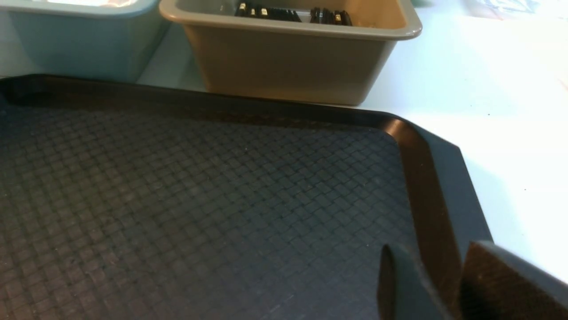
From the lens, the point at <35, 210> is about 28.1 cm away.
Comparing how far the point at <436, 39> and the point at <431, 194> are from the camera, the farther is the point at <436, 39>.
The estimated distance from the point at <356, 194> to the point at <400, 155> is 7.0 cm.
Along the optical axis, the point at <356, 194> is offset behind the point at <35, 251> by 6.0 cm.
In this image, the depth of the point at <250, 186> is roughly 31.5 cm.
